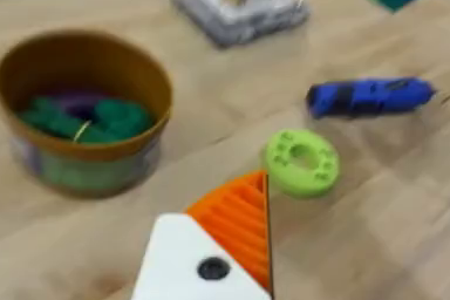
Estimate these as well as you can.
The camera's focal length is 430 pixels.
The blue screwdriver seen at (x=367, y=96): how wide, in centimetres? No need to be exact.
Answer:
5 cm
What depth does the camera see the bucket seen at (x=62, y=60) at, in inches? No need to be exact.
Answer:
16 in
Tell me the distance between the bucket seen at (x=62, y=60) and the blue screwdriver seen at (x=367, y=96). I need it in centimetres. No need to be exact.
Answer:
37 cm
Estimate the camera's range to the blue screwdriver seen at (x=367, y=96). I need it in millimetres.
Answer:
567 mm
